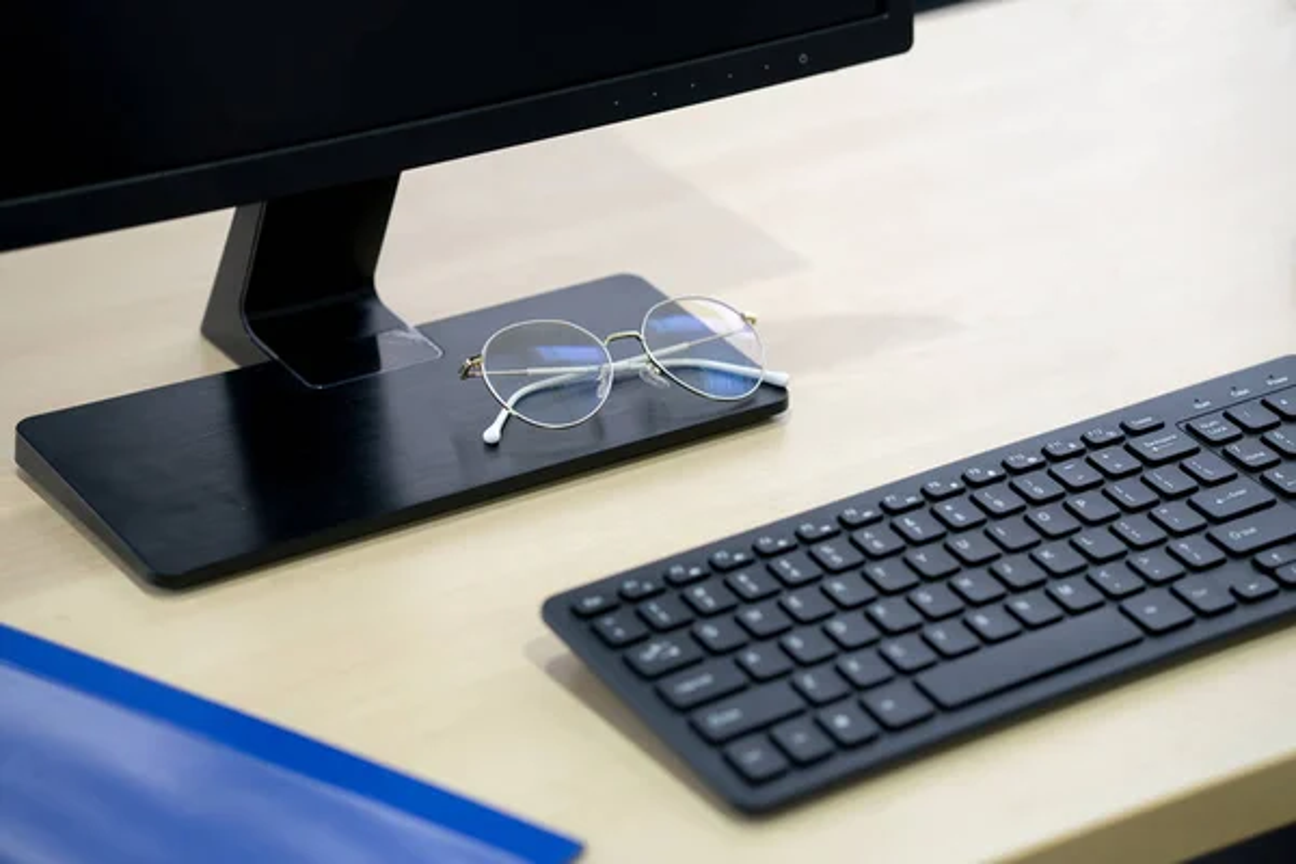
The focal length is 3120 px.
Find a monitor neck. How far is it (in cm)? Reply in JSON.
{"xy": [312, 288], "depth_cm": 147.7}
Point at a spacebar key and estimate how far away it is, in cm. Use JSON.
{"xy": [1029, 657], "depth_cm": 123.9}
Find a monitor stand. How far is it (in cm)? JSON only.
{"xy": [335, 411], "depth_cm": 141.2}
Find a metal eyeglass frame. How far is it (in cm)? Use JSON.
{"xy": [608, 370], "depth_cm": 143.8}
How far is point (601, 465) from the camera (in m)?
1.395
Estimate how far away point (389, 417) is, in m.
1.409
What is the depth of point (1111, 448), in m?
1.365
